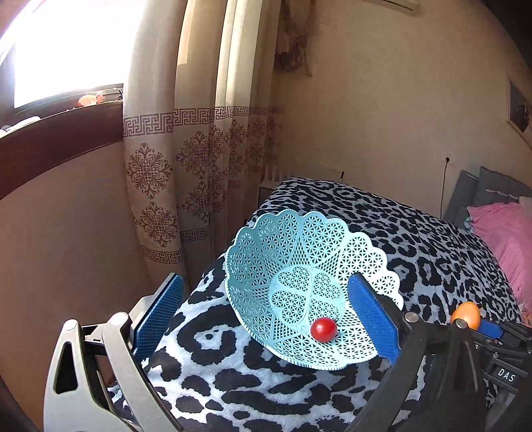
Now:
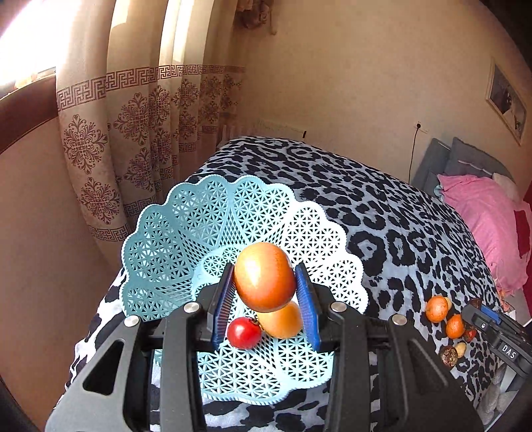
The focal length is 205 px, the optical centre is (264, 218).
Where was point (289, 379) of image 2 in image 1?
[345, 358]
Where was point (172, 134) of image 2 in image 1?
[223, 171]
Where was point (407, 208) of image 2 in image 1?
[435, 239]
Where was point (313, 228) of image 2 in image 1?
[361, 253]
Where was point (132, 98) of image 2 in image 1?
[194, 135]
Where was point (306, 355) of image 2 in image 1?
[357, 344]
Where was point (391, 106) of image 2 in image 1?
[421, 143]
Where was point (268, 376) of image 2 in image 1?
[329, 357]
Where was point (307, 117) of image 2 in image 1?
[344, 158]
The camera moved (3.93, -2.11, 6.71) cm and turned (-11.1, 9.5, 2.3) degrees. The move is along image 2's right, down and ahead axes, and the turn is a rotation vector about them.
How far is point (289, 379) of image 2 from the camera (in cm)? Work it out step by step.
In image 1: (345, 358)
Lens distortion: too large to triangulate
Estimated depth: about 11.7 cm
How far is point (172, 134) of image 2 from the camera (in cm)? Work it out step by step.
In image 1: (223, 171)
Lens distortion: too large to triangulate
Estimated depth: about 73.0 cm
